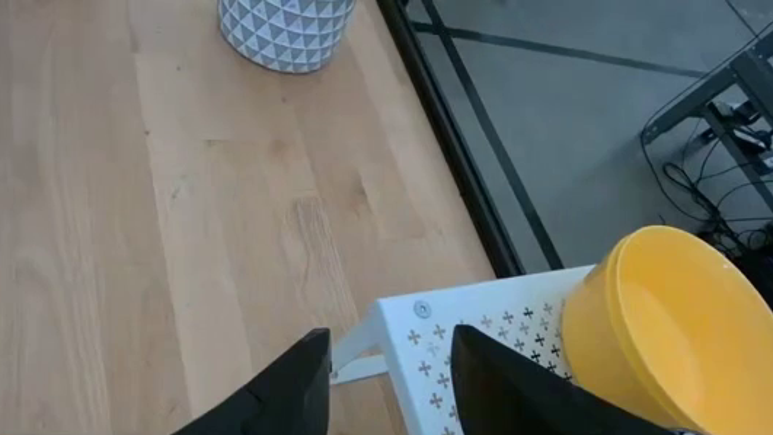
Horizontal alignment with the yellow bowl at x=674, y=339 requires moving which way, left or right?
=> right
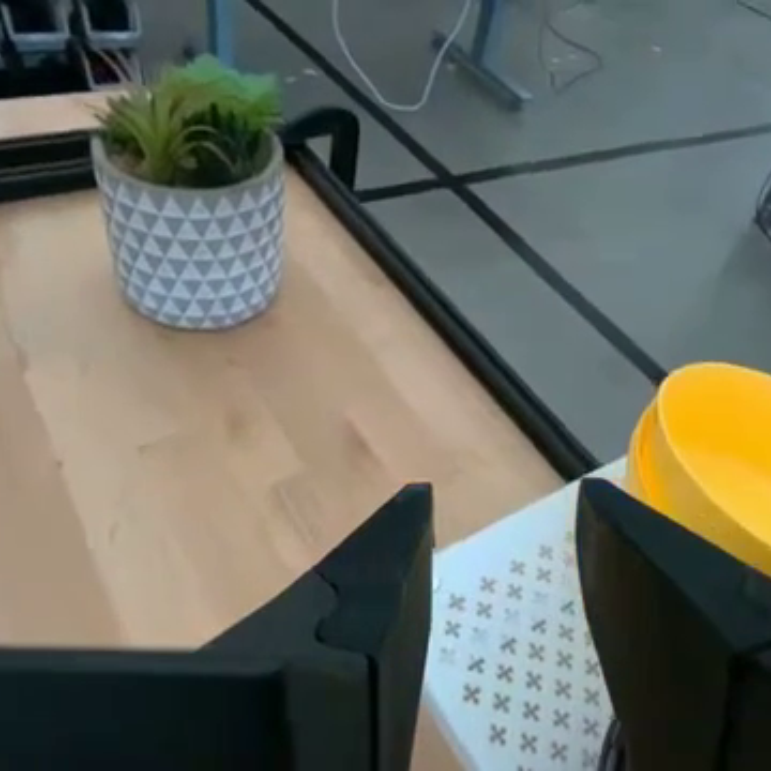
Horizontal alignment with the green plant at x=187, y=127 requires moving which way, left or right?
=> left
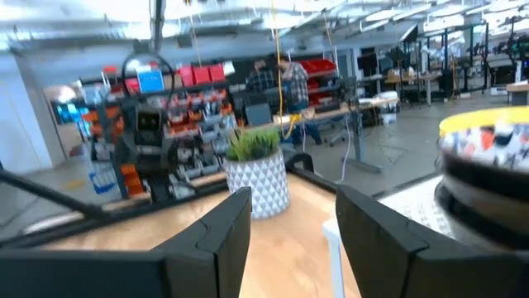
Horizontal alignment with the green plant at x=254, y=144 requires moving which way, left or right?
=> left
